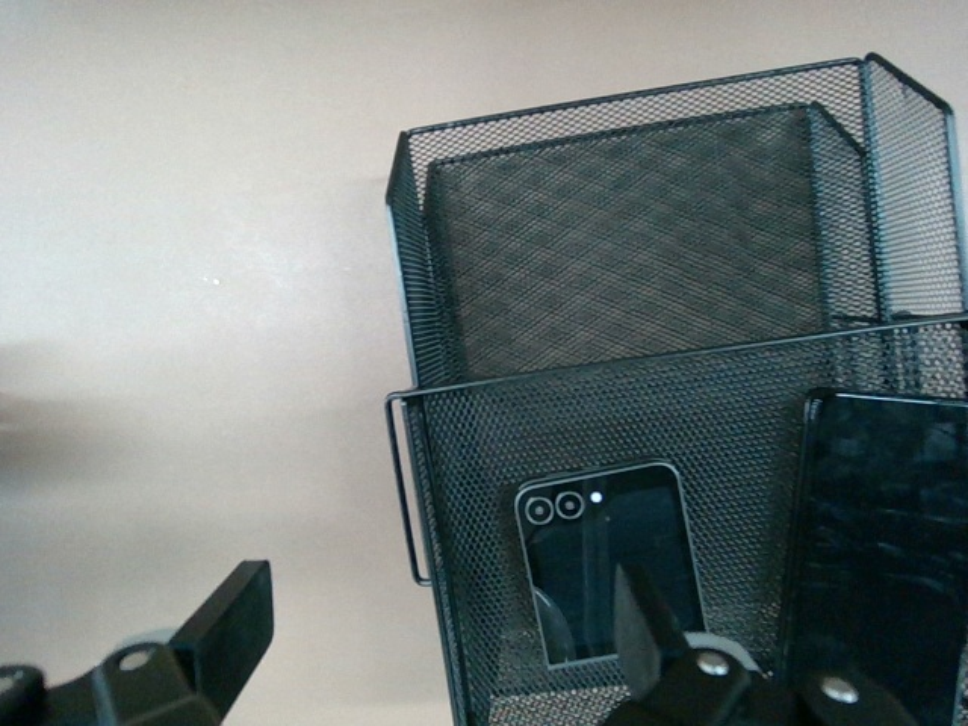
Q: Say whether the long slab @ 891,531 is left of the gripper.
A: No.
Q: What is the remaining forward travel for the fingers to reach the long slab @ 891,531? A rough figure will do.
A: The long slab @ 891,531 is 0.08 m ahead.
